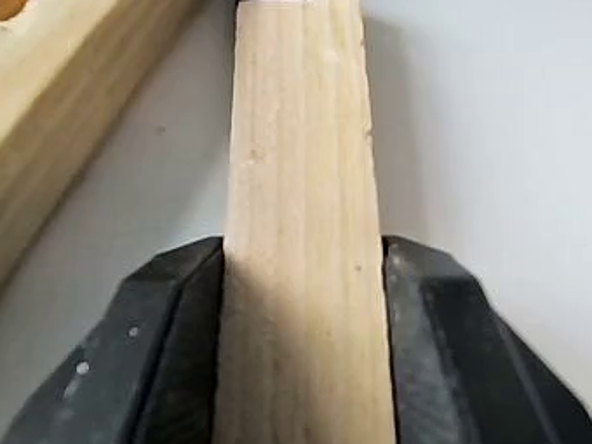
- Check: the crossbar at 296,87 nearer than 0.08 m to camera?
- nope
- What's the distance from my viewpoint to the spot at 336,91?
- about 0.110 m
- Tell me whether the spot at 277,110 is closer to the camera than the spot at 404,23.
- yep
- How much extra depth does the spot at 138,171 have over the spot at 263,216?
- about 0.023 m
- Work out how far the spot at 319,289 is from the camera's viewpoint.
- about 0.090 m
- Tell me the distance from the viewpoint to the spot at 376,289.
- about 0.088 m
